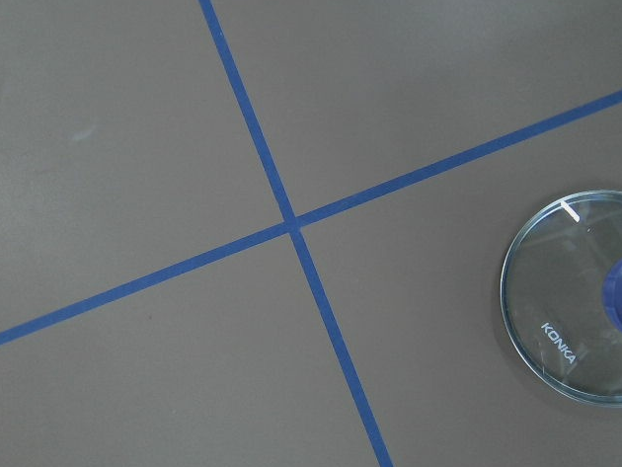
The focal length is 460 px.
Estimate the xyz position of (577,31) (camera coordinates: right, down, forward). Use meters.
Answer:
(0.236, -0.179, 0.405)

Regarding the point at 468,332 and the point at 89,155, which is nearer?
the point at 468,332

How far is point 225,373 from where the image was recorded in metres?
0.38

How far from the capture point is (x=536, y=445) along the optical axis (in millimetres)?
366

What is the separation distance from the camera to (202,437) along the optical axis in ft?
1.23

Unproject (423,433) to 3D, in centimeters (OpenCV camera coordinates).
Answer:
(9.1, 16.2, 37.0)

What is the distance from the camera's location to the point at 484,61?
40.3cm

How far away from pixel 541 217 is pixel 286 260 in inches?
8.44

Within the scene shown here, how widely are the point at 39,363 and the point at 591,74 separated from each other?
21.08 inches

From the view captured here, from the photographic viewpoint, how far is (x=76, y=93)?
0.41 metres

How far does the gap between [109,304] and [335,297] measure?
0.19m

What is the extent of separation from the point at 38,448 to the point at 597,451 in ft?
1.50

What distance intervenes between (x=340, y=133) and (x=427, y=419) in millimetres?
249

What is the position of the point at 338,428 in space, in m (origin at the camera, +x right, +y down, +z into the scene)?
(0.022, 0.159, 0.372)

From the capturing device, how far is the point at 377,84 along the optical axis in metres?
0.40

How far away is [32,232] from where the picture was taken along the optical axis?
397 millimetres

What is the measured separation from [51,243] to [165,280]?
0.10 m

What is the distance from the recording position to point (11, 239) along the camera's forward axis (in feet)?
1.30

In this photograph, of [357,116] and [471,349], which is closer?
[471,349]

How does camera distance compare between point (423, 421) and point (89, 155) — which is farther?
point (89, 155)

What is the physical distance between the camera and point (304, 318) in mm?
383
